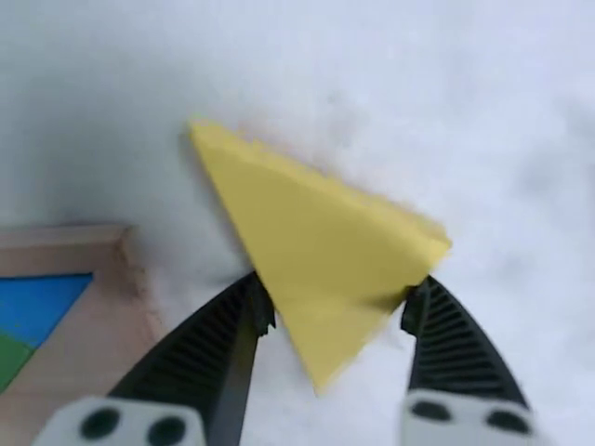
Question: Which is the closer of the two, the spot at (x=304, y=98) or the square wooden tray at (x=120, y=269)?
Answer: The closer one is the spot at (x=304, y=98).

